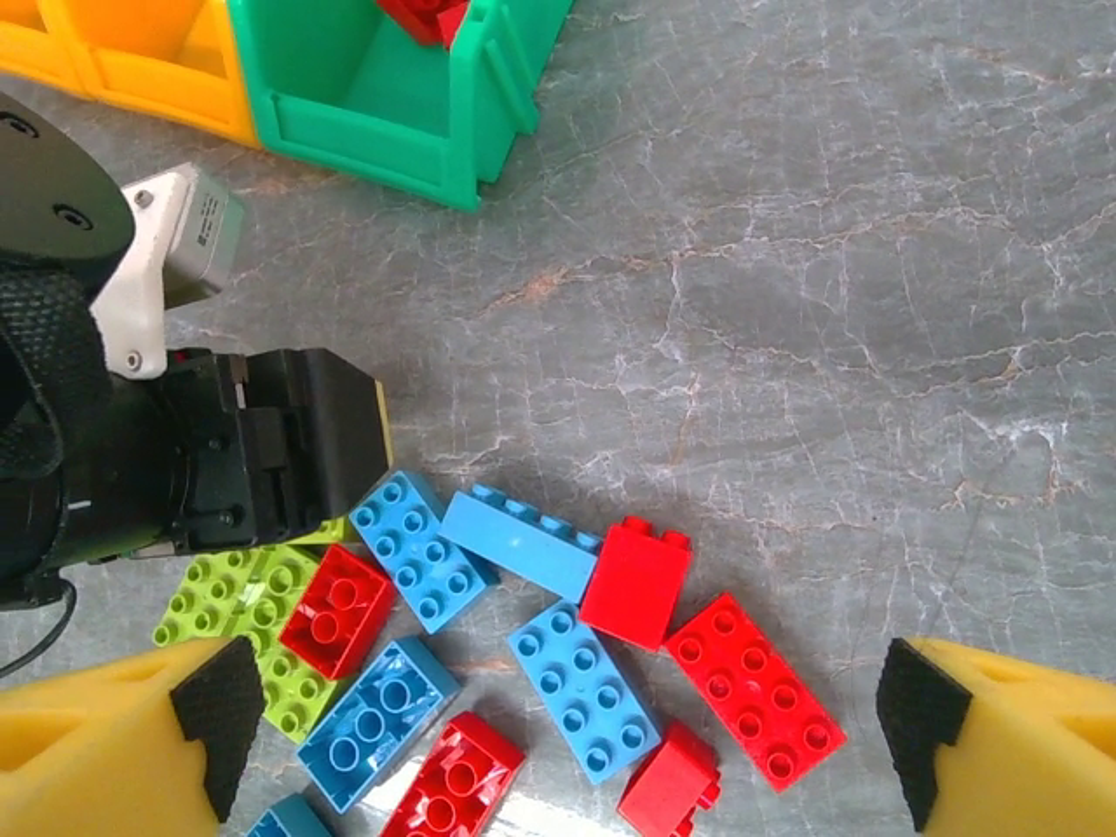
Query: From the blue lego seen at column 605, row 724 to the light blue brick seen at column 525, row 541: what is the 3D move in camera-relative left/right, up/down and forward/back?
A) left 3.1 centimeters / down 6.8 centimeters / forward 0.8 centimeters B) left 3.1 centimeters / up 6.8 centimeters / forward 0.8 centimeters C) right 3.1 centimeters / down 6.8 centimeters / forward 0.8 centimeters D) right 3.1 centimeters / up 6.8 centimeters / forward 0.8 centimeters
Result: B
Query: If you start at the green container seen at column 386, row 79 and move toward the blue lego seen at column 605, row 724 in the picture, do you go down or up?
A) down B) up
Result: A
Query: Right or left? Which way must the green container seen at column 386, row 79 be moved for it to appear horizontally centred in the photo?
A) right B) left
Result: A
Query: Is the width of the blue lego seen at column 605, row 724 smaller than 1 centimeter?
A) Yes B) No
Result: B
